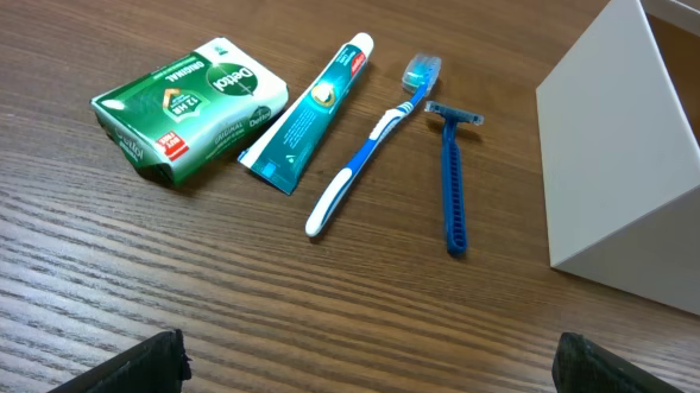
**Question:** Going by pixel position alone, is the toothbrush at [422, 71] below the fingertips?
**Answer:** No.

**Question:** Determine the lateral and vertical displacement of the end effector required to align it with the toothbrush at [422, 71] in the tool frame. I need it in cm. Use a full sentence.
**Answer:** The sideways and vertical offset from the gripper's axis to the toothbrush at [422, 71] is 3.9cm right and 4.0cm up.

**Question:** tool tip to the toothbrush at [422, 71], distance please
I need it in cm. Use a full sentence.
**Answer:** The toothbrush at [422, 71] sits 25.1cm from the gripper's fingertips.

